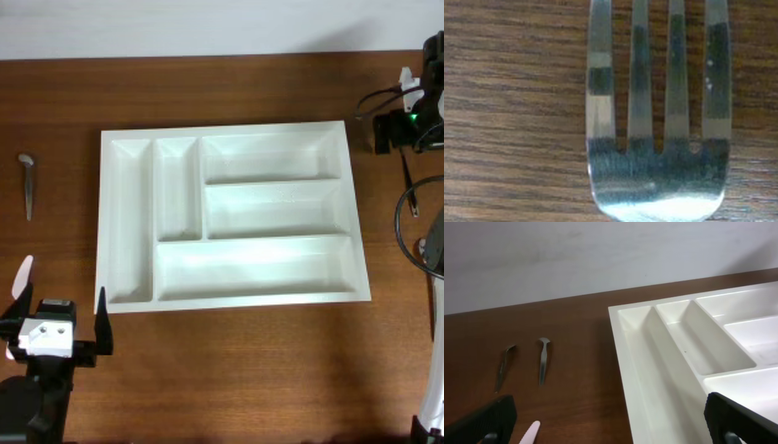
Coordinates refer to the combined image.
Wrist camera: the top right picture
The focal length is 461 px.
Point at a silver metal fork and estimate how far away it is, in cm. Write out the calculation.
Position in the image: (655, 154)
Opposite edges: (587, 157), (728, 157)
Span in the image = 728 - 587 = 141 px
Real span ≈ 3.0 cm
Depth = focal length · real span / span in the image = 461 · 3.0 / 141 = 9.8 cm
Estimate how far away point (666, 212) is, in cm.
9.7
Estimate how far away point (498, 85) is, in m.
0.094
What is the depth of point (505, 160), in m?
0.098
